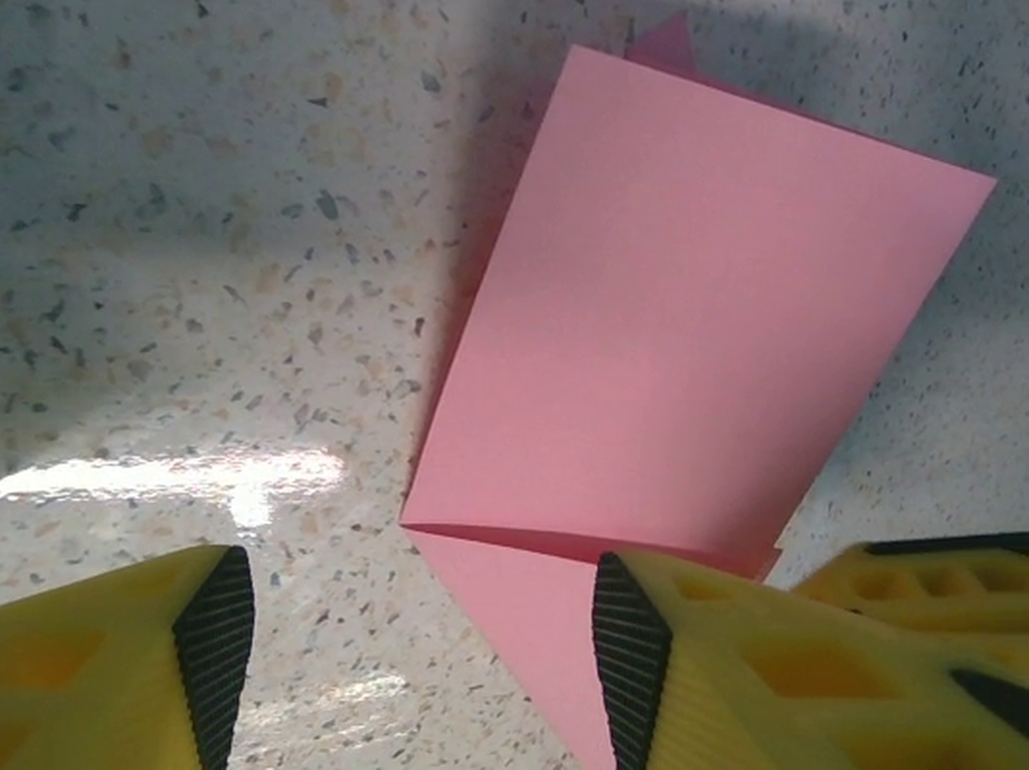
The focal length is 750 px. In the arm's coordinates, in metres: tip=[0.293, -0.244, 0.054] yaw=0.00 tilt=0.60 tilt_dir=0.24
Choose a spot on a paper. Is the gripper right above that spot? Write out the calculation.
Paper: at (713, 264)
Spot straight below the gripper: (282, 436)
Gap right in the picture ≈ 0.079 m
Gap up in the picture ≈ 0.024 m
Picture right, in the arm's axes = (cos(yaw), sin(yaw)) = (cos(0.00), sin(0.00)) = (1.000, 0.000)
Picture up, in the arm's axes = (-sin(yaw), cos(yaw)) = (0.000, 1.000)
Move = gap right × picture right + gap up × picture up = 0.079 × (1.000, 0.000) + 0.024 × (0.000, 1.000) = (0.079, 0.024) m
Target = tip + move = (0.293, -0.244) + (0.079, 0.024) = (0.372, -0.220) m
Distance to move = √(0.079² + 0.024²) = 0.083 m
Lined up (within 0.02 m)? 0.083 ≥ 0.02, so no
